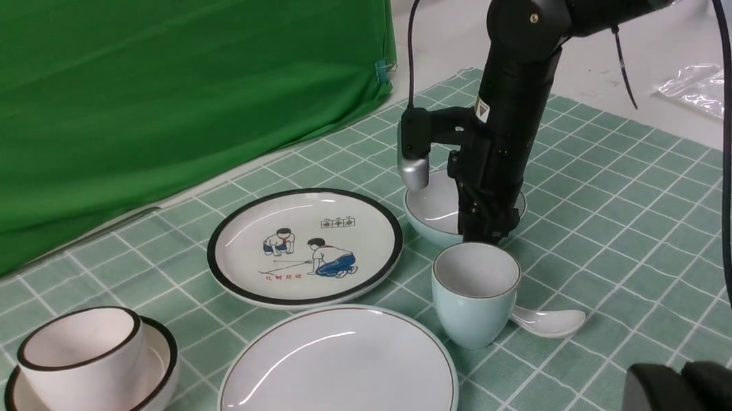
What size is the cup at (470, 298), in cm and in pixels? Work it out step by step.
Real size: about 9.0 cm
Opposite edges: (461, 346), (482, 243)
Size in pixels = sqrt((482 - 461)^2 + (346 - 243)^2) = 105 px
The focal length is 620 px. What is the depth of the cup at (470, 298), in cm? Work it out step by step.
Distance from the camera = focal length * real size / size in pixels = 620 * 9.0 / 105 = 53.1 cm
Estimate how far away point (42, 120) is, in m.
0.58
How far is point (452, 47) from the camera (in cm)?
109.3
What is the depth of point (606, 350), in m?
0.54
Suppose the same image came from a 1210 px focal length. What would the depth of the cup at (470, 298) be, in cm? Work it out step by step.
Distance from the camera = focal length * real size / size in pixels = 1210 * 9.0 / 105 = 103.7 cm
